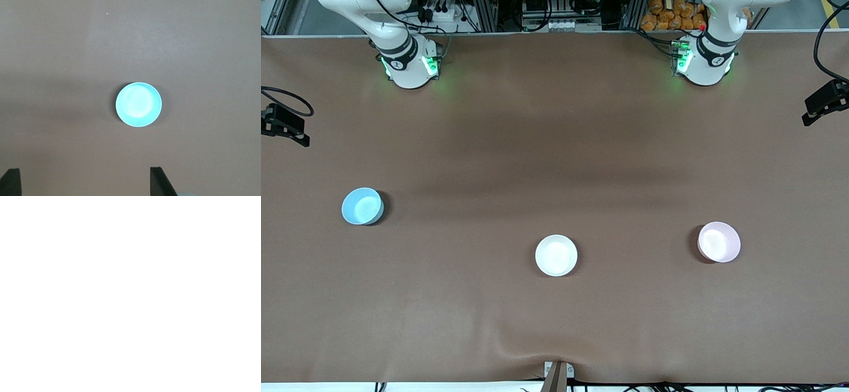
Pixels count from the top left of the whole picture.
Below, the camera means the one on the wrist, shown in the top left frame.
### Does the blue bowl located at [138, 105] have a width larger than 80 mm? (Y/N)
Y

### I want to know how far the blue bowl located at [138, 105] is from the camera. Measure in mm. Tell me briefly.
About 603 mm from the camera.

